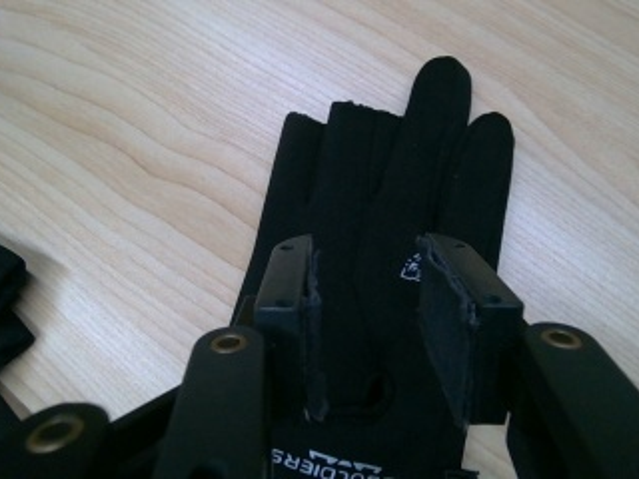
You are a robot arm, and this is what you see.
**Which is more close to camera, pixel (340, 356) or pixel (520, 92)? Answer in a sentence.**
That would be pixel (340, 356).

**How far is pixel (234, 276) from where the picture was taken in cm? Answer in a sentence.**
I'd estimate 19 cm.

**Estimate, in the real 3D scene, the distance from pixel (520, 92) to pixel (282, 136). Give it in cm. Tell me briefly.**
Roughly 11 cm.

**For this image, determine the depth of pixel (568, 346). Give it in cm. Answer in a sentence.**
The camera is 7 cm from pixel (568, 346).

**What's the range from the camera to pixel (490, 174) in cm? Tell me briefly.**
Depth: 18 cm.

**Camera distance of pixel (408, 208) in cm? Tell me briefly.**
18 cm or so.

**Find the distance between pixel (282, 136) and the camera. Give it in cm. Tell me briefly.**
Approximately 20 cm.

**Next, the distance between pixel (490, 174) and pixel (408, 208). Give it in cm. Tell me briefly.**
Roughly 4 cm in a straight line.

